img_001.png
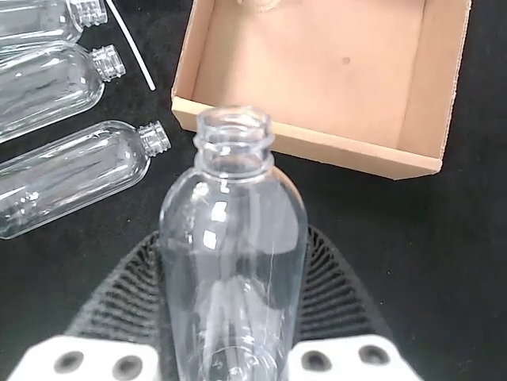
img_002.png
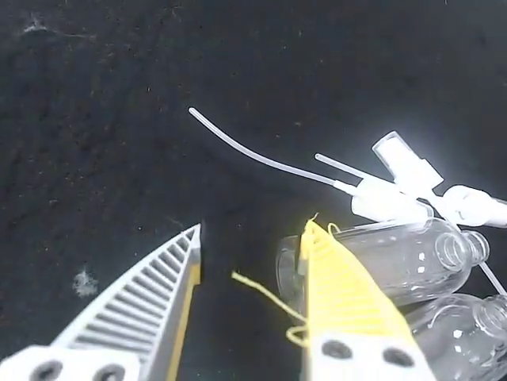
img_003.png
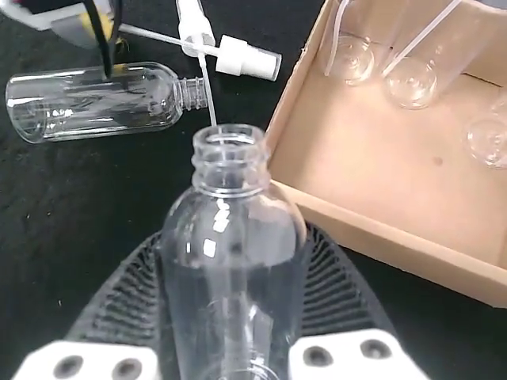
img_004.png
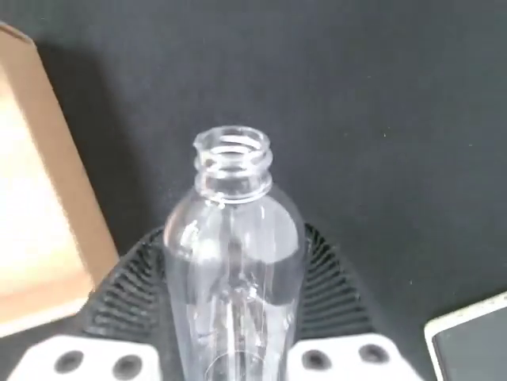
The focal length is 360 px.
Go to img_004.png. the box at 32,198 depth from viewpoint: 22.2 cm
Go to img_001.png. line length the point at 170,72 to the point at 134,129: 5.1 cm
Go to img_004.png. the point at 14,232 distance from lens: 22.5 cm
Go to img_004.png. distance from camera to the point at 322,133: 22.8 cm
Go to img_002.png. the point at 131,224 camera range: 18.8 cm
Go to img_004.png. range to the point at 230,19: 21.6 cm
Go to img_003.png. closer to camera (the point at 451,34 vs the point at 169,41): the point at 451,34
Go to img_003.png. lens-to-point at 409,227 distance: 21.6 cm
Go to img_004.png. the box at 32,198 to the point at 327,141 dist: 18.6 cm
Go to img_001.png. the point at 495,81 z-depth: 26.4 cm
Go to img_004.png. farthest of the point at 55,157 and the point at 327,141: the point at 327,141
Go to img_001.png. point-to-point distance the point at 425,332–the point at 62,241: 24.9 cm
